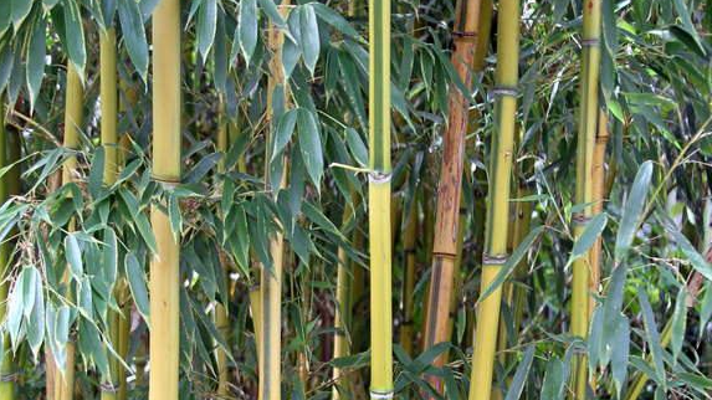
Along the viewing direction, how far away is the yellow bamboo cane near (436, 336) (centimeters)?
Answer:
It's roughly 190.7 centimeters from the lens.
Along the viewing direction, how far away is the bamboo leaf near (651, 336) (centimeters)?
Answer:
It's roughly 155.1 centimeters from the lens.
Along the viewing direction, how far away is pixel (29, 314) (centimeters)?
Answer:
It's roughly 148.9 centimeters from the lens.
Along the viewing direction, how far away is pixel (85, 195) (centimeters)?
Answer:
It's roughly 164.8 centimeters from the lens.
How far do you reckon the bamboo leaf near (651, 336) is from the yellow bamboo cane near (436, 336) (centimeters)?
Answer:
My estimate is 41.3 centimeters.
